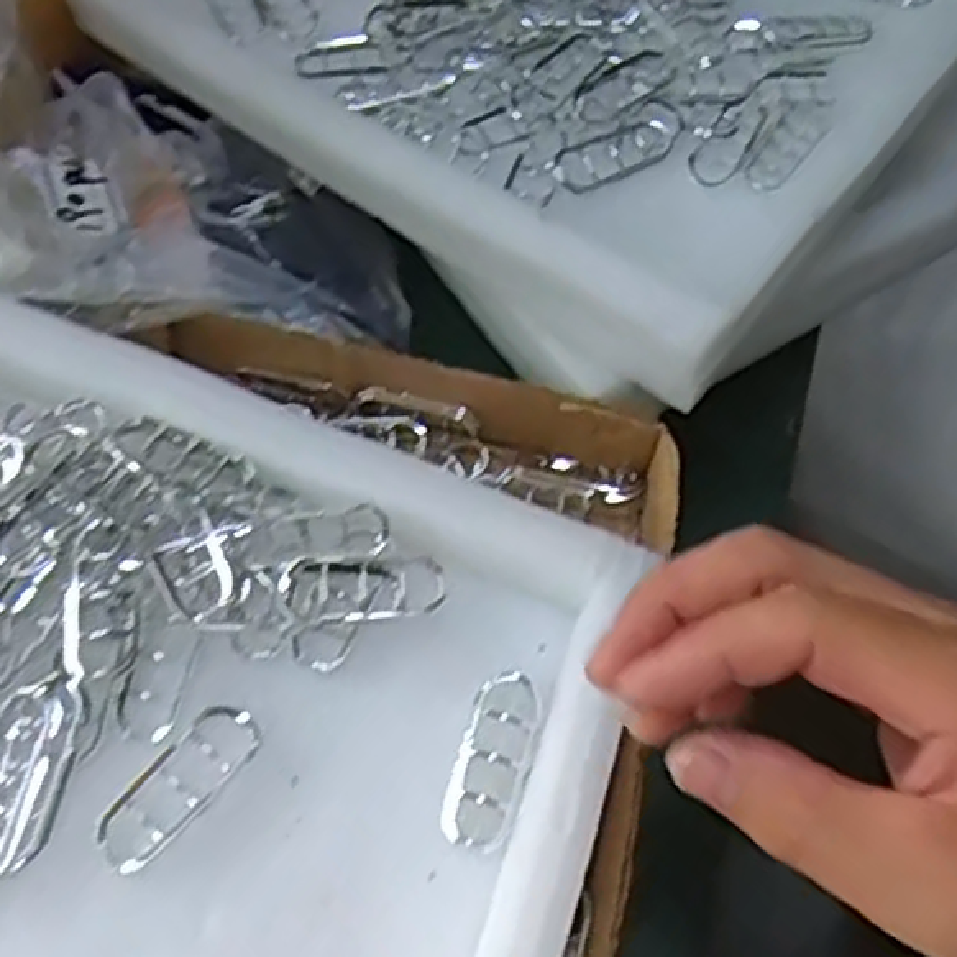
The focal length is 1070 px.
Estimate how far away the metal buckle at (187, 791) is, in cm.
31.6
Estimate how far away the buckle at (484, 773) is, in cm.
32.6
